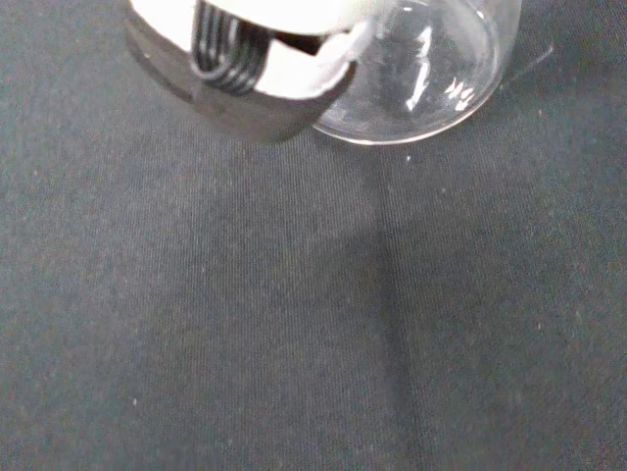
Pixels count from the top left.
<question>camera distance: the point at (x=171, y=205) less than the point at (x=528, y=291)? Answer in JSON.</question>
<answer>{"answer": false}</answer>
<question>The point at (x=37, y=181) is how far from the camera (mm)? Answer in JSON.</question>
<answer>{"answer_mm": 170}</answer>
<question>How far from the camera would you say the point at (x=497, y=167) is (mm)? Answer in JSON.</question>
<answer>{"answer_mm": 151}</answer>
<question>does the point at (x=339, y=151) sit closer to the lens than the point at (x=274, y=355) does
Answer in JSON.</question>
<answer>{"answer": false}</answer>
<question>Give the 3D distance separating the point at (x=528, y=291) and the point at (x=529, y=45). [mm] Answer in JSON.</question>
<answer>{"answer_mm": 74}</answer>
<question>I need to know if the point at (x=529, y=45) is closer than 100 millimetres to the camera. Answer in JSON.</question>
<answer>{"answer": false}</answer>
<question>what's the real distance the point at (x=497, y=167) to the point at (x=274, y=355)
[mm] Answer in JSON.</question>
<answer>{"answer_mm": 72}</answer>
